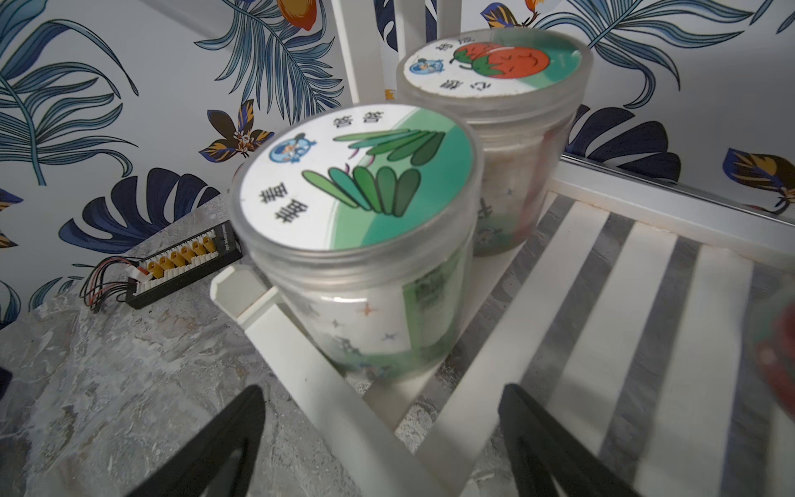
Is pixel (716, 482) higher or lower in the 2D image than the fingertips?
lower
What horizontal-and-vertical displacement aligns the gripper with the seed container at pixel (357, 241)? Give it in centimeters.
left by 0.8 and up by 5.7
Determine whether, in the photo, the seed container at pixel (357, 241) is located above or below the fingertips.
above
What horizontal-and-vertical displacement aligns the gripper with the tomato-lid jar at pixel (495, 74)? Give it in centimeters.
right by 4.5 and up by 9.5
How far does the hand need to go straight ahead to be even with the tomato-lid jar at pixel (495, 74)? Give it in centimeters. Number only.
7.2
